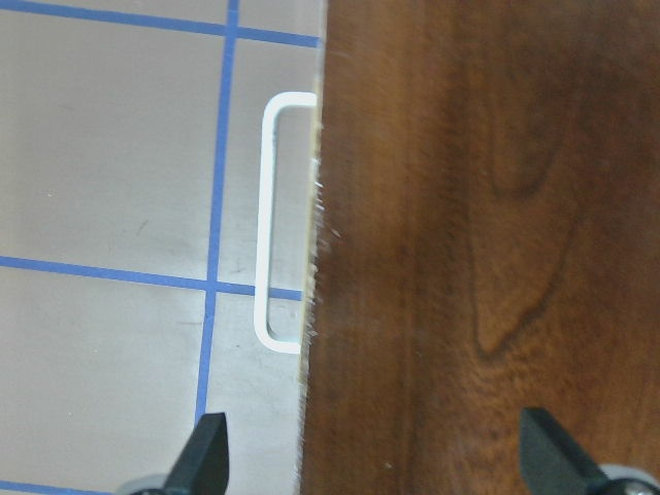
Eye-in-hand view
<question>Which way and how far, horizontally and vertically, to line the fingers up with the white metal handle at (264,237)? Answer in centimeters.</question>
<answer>8.1 cm to the left, 3.4 cm up</answer>
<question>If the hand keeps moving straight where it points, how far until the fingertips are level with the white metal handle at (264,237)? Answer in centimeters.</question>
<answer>~31.2 cm</answer>
